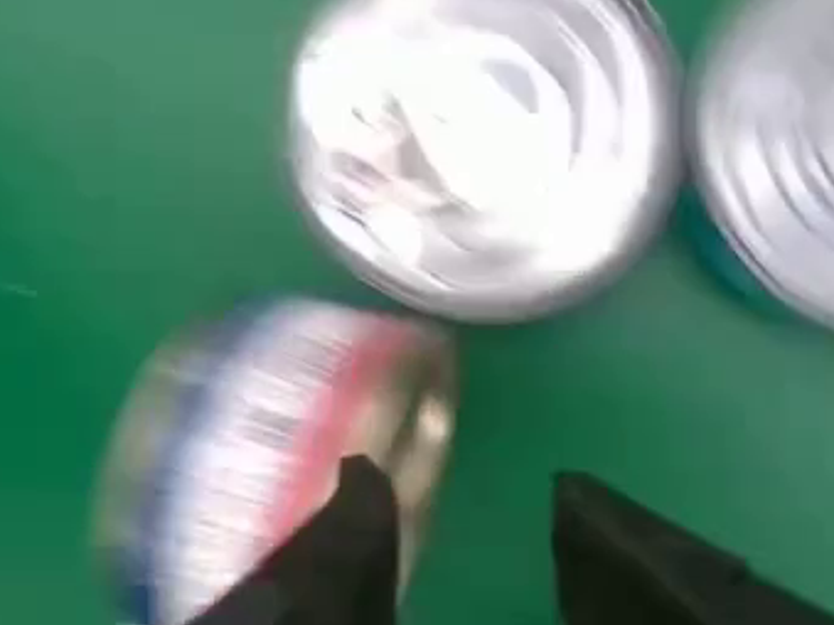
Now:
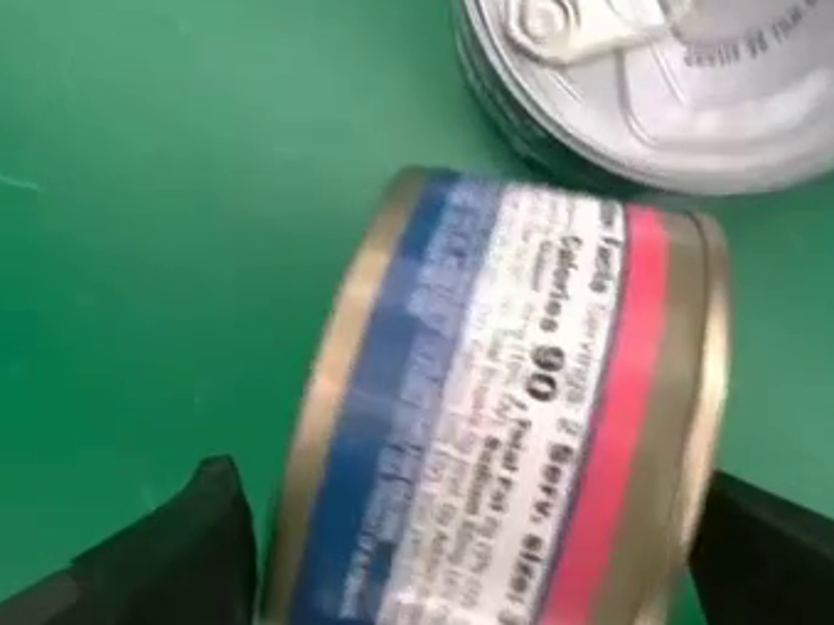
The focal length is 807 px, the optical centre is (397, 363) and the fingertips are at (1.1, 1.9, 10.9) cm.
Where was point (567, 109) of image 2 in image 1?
[379, 257]
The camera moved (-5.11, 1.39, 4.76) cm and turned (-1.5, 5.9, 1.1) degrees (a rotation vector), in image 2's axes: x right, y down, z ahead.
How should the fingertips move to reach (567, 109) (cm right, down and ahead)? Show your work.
Same point in image 1: (379, 257)
Lens distortion: small
Without the rotation = (379, 257) rotated by (1.5, -5.9, -1.1) degrees = (293, 236)
Disparity in x = 293 − 567 = -274 px
Pixels from centre = 293 − 397 = -104 px
Depth = (focal length × move right − pixels from centre × move ahead) ÷ disparity = (807 × (-5.11) − (-104) × 4.76) ÷ (-274) = (-4123.77 − (-495.04)) ÷ (-274) = -3628.73 ÷ (-274) = 13.2 cm
Right of the camera = (x − centre x) × depth ÷ focal length = (567 − 397) × 13.2 ÷ 807 = 2.8 cm
Down from the camera = (y − centre y) × depth ÷ focal length = (109 − 363) × 13.2 ÷ 807 = -4.2 cm
From the fingertips = (right, down, depth) − fingertips = (2.8, -4.2, 13.2) − (1.1, 1.9, 10.9) = (1.7, -6.1, 2.3) cm
Would the fingertips close on that exact spot? no
